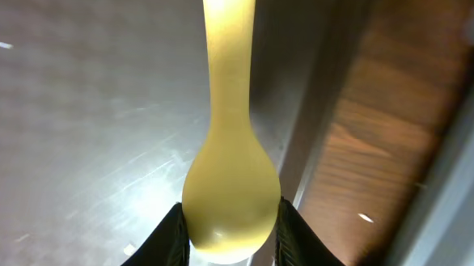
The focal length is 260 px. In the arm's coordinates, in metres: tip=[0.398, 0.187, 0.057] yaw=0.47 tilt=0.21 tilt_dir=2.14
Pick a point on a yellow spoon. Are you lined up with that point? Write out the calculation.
Yellow spoon: pixel (231, 192)
Spot straight below the gripper: (224, 224)
Gap right in the picture ≈ 0.003 m
Gap up in the picture ≈ 0.017 m
Picture right, in the arm's axes = (cos(yaw), sin(yaw)) = (cos(0.47), sin(0.47)) = (0.892, 0.453)
Picture up, in the arm's axes = (-sin(yaw), cos(yaw)) = (-0.453, 0.892)
Move = gap right × picture right + gap up × picture up = 0.003 × (0.892, 0.453) + 0.017 × (-0.453, 0.892) = (-0.005, 0.017) m
Target = tip + move = (0.398, 0.187) + (-0.005, 0.017) = (0.393, 0.204) m
Distance to move = √((-0.005)² + 0.017²) = 0.018 m
Lined up (within 0.02 m)? 0.018 < 0.02, so yes
